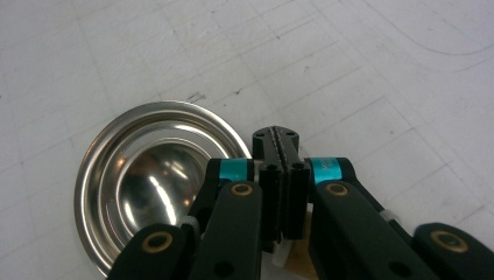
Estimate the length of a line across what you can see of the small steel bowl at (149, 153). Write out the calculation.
True size ≈ 7.4 cm
Edges: (79, 234), (209, 112)
Size in the image = √((209 − 79)² + (234 − 112)²) = 178 px
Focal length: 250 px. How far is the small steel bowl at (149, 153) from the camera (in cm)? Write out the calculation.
Distance = focal length × true size / size in the image = 250 × 7.4 / 178 = 10.4 cm
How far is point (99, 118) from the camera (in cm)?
12.7
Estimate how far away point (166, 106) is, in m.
0.10
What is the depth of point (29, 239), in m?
0.11
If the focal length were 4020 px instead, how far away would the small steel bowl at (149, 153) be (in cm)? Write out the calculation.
Distance = focal length × true size / size in the image = 4020 × 7.4 / 178 = 167.1 cm
